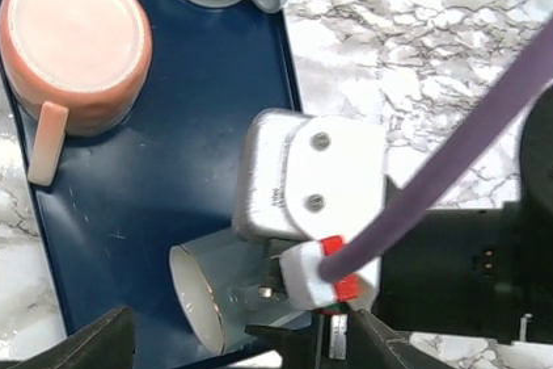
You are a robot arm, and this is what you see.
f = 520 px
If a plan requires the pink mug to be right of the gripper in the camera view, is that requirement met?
no
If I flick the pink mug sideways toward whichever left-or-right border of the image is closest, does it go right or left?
left
